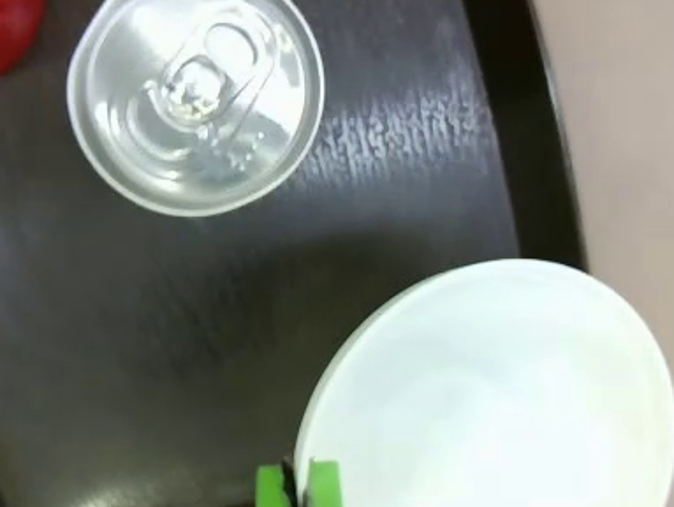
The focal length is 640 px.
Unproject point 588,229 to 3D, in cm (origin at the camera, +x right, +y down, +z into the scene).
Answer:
(11.7, -1.1, 28.2)

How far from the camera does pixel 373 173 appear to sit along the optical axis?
0.239m

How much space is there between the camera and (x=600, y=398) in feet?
0.553

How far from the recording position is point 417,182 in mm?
242

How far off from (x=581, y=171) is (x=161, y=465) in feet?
0.742

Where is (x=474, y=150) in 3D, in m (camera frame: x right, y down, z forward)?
(0.054, -0.040, 0.245)

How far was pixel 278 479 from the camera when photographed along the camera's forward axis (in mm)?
129

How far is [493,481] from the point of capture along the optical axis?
17.3cm

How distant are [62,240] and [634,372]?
0.677ft

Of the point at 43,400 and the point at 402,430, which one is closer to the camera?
the point at 402,430

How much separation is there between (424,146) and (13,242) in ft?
0.546

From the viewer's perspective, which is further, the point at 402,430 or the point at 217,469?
the point at 217,469

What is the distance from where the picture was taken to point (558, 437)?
6.81 inches

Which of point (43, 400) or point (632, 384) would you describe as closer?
point (632, 384)

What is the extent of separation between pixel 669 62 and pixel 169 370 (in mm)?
273

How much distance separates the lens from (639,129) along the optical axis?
0.279 metres

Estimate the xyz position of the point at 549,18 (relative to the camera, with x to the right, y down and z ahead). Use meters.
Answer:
(0.096, -0.102, 0.259)

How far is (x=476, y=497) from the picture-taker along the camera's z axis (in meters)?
0.172

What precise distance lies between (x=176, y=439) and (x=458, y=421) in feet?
0.437

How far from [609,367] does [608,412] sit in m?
0.015

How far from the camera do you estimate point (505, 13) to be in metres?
0.236
